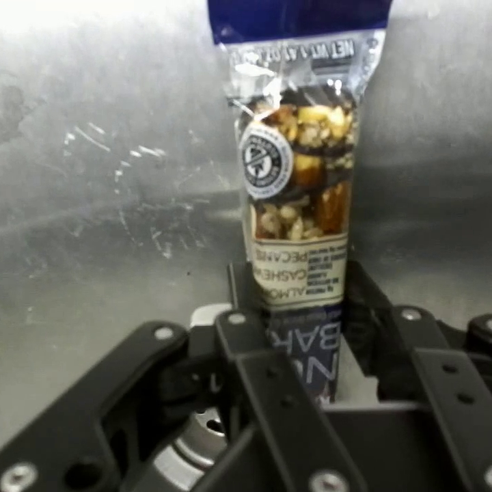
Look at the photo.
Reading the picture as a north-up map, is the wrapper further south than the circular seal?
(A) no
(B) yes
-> A
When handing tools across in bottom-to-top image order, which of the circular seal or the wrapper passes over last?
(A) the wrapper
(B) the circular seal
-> A
